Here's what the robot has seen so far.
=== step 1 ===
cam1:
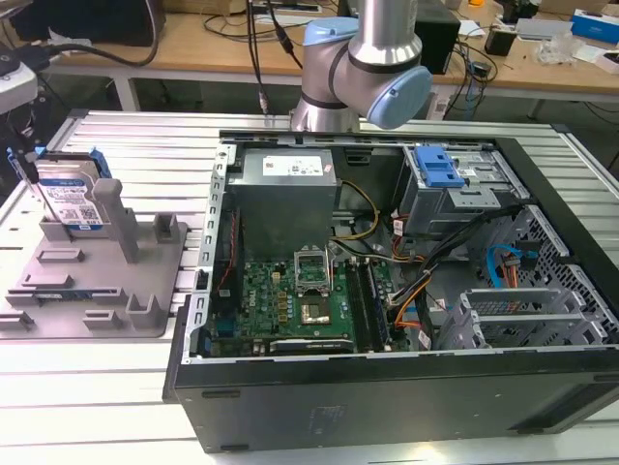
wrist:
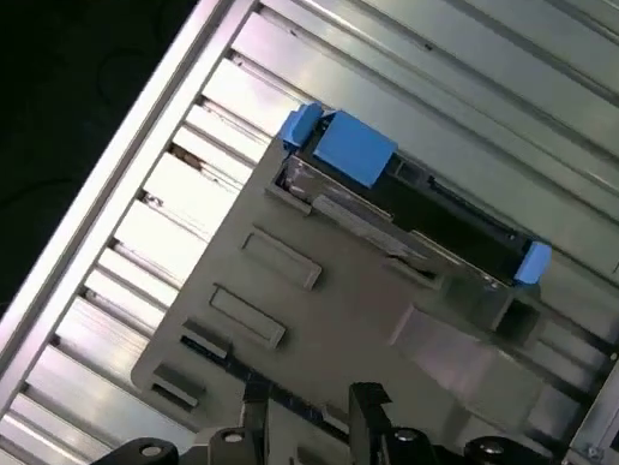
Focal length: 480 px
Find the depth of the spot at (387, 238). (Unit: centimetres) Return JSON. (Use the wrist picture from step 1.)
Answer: {"result_cm": 24.1}
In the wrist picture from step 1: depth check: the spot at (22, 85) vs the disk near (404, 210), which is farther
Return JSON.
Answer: {"result": "spot at (22, 85)"}
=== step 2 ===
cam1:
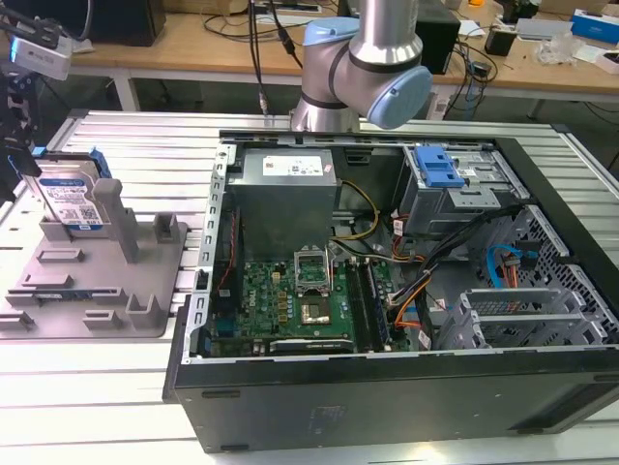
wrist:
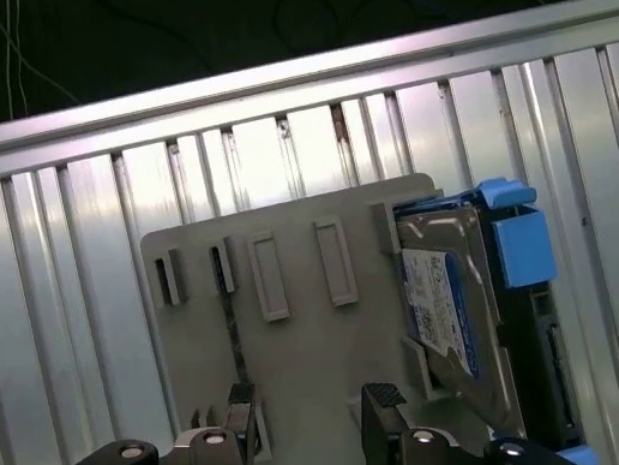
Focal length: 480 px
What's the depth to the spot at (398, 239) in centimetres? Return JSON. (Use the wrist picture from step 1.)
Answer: {"result_cm": 22.1}
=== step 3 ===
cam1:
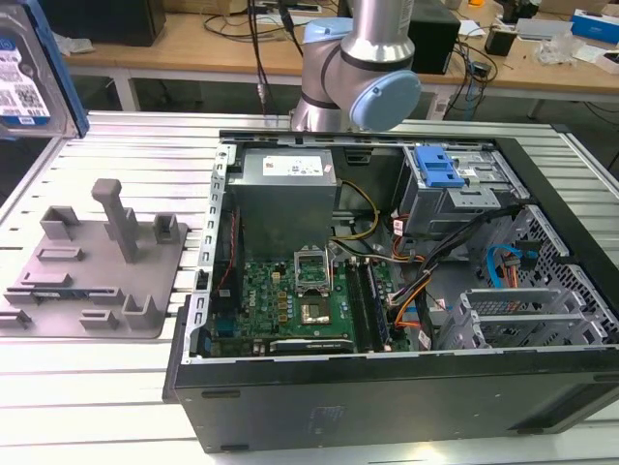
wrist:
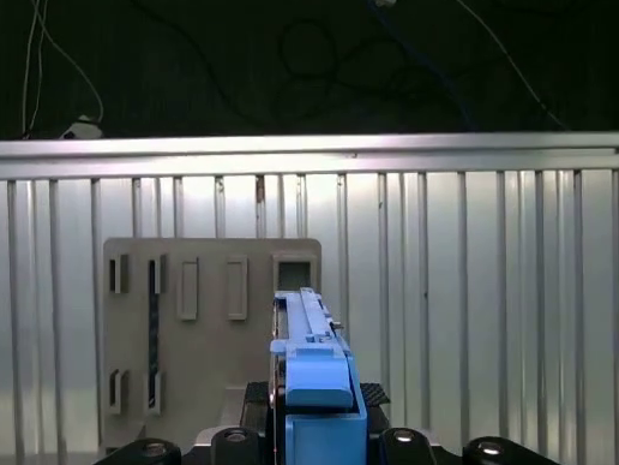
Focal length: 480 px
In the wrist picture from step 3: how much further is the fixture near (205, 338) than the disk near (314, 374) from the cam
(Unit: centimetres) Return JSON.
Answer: {"result_cm": 32.6}
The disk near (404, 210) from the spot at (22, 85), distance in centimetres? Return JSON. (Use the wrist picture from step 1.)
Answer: {"result_cm": 123.2}
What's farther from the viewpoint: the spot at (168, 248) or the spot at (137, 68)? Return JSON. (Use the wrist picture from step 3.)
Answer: {"result": "spot at (137, 68)"}
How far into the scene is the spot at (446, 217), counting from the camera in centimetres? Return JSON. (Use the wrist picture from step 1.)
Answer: {"result_cm": 18.8}
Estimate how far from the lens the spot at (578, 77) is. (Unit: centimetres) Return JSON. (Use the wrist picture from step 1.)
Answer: {"result_cm": 35.7}
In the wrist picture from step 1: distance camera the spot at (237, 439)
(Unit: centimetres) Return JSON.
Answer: {"result_cm": 11.4}
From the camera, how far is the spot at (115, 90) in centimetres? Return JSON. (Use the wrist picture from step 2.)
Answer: {"result_cm": 112.7}
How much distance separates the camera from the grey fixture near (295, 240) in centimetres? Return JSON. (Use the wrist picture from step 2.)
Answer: {"result_cm": 32.8}
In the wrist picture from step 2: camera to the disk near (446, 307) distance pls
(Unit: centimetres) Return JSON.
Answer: {"result_cm": 24.1}
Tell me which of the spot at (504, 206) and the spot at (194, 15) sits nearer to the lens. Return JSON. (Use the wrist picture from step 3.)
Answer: {"result": "spot at (504, 206)"}
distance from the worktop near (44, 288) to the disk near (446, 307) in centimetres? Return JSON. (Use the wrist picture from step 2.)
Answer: {"result_cm": 26.7}
